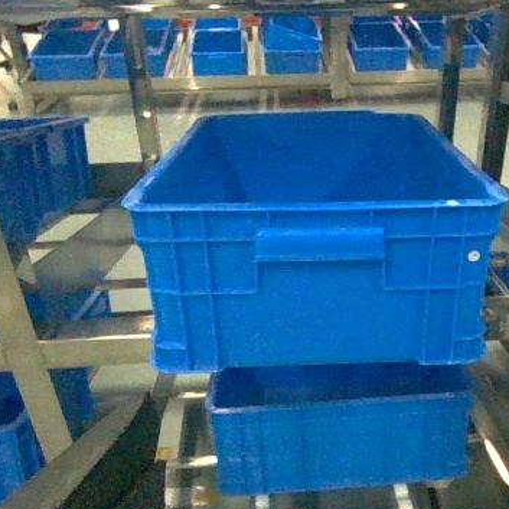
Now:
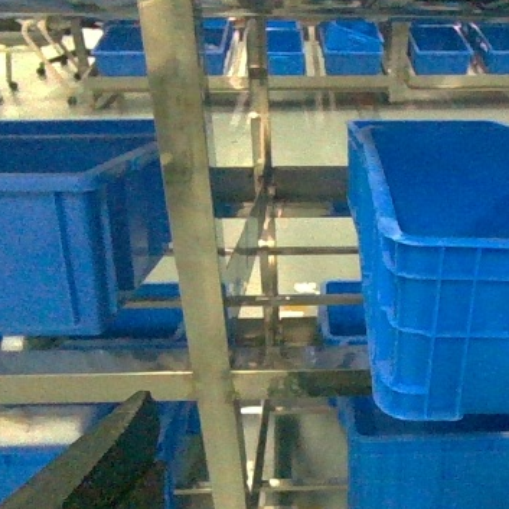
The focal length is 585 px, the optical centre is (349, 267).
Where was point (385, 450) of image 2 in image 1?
[240, 420]
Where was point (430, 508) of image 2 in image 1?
[292, 474]
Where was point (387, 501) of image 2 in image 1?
[251, 469]
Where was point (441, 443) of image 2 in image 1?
[293, 411]
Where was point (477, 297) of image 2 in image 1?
[210, 257]
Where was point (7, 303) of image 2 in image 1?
out of view
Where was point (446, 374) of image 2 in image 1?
[201, 329]
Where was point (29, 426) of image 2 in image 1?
out of view
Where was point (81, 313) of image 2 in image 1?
out of view
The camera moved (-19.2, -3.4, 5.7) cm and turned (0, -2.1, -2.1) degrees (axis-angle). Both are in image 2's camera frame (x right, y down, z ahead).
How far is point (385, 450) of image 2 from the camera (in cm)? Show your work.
In image 1: (240, 420)
Lens distortion: small
Without the rotation = (240, 420) rotated by (0, 2.1, 2.1) degrees = (257, 415)
Shift in x = 257 - 385 = -128 px
Pixels from centre = 257 - 349 = -92 px
Depth = (focal length * move right - pixels from centre * move ahead) / shift = (585 * (-19.2) - (-92) * 5.7) / (-128) = (-11232 - (-524.4)) / (-128) = -10707.6 / (-128) = 83.7 cm
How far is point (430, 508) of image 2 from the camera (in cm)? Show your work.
In image 1: (292, 474)
Lens distortion: small
Without the rotation = (292, 474) rotated by (0, 2.1, 2.1) degrees = (306, 472)
Shift in x = 306 - 430 = -124 px
Pixels from centre = 306 - 349 = -43 px
Depth = (focal length * move right - pixels from centre * move ahead) / shift = (585 * (-19.2) - (-43) * 5.7) / (-124) = (-11232 - (-245.1)) / (-124) = -10986.9 / (-124) = 88.6 cm
